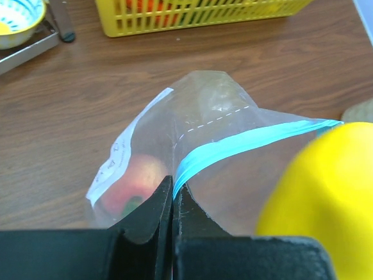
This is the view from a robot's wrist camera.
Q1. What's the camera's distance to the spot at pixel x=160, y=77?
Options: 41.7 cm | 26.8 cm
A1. 41.7 cm

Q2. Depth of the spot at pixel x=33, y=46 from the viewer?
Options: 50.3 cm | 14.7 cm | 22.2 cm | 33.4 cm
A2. 33.4 cm

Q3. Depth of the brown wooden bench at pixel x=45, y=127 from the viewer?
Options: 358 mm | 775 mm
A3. 358 mm

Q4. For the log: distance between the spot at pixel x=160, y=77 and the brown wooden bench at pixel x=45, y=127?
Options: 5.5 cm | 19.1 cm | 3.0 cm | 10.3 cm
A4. 19.1 cm

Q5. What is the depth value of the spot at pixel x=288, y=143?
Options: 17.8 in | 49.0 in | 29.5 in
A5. 17.8 in

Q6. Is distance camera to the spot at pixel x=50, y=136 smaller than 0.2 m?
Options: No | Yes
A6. No

